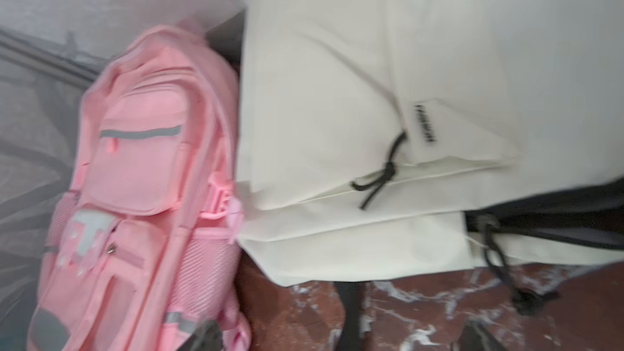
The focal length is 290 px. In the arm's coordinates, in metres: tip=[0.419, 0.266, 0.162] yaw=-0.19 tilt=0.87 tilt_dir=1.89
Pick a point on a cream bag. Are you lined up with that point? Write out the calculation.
Cream bag: pixel (381, 59)
Spot straight below the gripper: (440, 286)
Error right in the picture: about -0.028 m
Error up in the picture: about 0.172 m
Picture right, in the arm's axes = (cos(yaw), sin(yaw)) = (cos(-0.19), sin(-0.19)) = (0.982, -0.189)
Picture up, in the arm's axes = (-sin(yaw), cos(yaw)) = (0.189, 0.982)
Move = error right * picture right + error up * picture up = -0.028 * (0.982, -0.189) + 0.172 * (0.189, 0.982) = (0.005, 0.174) m
New position = tip + move = (0.419, 0.266) + (0.005, 0.174) = (0.424, 0.440) m
Length of the move = sqrt(0.005^2 + 0.174^2) = 0.174 m
Lined up (within 0.02 m)? 0.174 >= 0.02, so no
